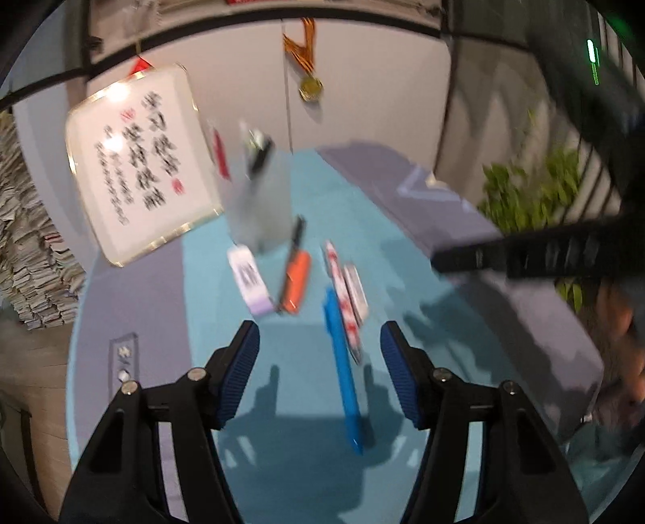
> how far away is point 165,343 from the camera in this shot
18.5cm
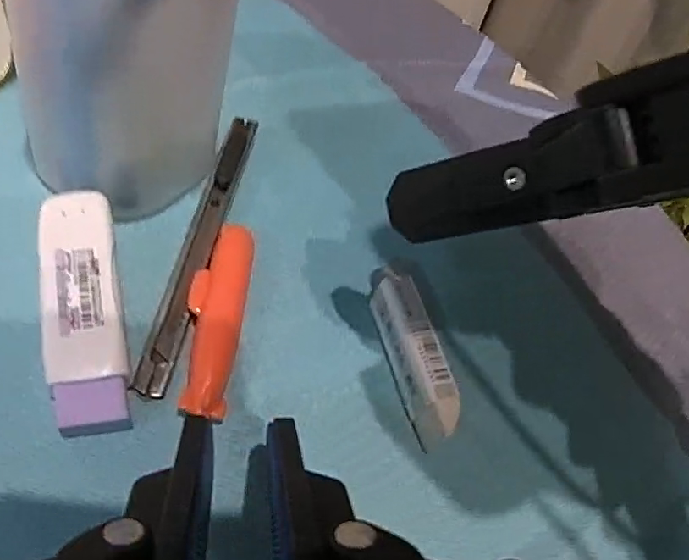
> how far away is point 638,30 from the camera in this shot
65.4cm
